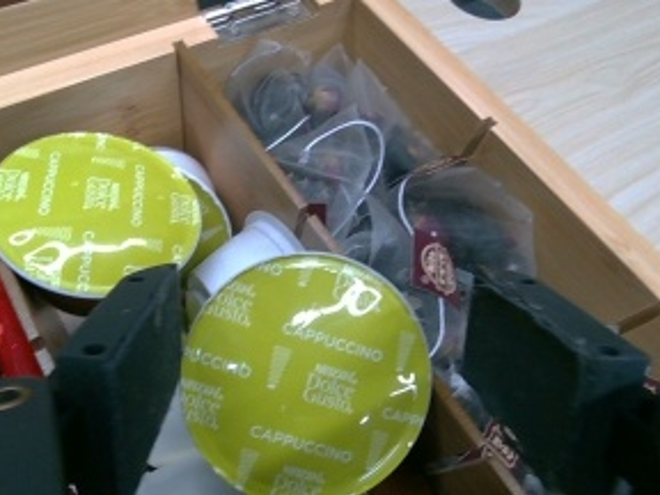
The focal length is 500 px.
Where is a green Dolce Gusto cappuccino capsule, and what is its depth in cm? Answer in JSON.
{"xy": [305, 383], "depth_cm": 10.2}
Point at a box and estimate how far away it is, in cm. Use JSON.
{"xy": [26, 72], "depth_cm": 14.2}
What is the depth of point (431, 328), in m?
0.131
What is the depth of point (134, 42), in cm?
15.3
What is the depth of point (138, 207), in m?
0.132
